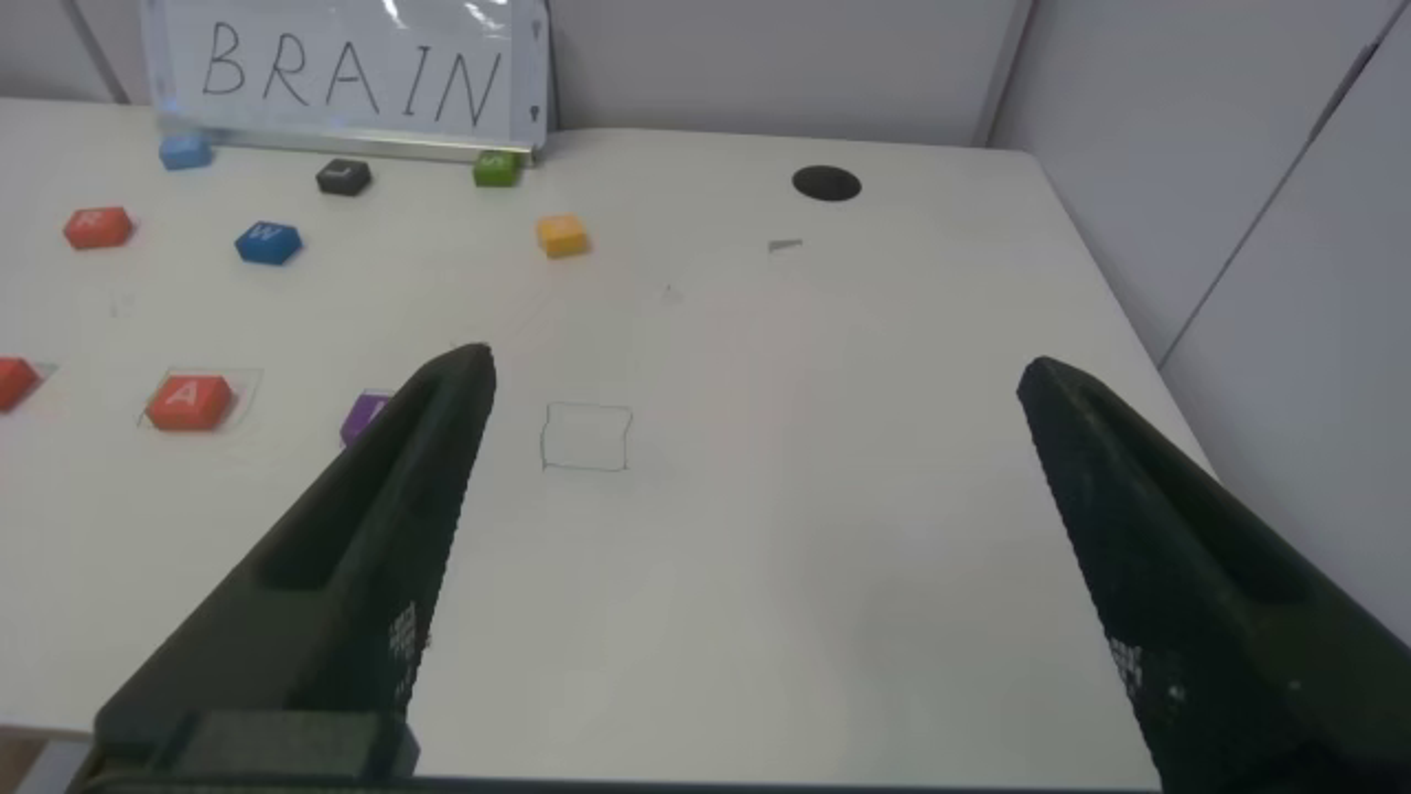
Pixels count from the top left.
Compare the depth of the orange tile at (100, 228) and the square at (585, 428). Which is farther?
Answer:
the orange tile
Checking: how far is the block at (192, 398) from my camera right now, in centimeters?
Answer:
39.3 centimeters
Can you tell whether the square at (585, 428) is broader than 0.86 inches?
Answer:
yep
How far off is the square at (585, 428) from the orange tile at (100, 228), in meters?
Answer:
0.398 meters
